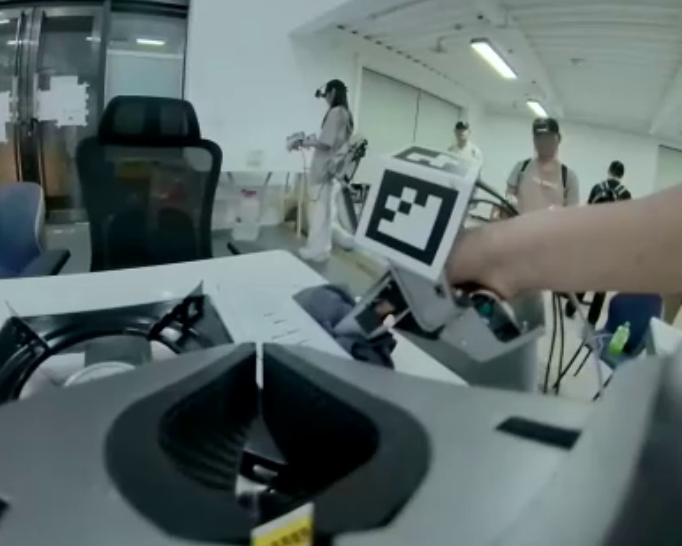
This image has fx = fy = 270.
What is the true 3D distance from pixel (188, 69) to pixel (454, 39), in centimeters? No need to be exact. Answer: 328 centimeters.
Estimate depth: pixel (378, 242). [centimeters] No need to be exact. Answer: 19 centimeters.
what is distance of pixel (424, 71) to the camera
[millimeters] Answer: 3957 millimeters.
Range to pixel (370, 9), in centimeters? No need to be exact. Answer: 185 centimeters.
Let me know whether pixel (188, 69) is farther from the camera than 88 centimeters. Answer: Yep.
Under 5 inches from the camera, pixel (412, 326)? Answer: Nope.
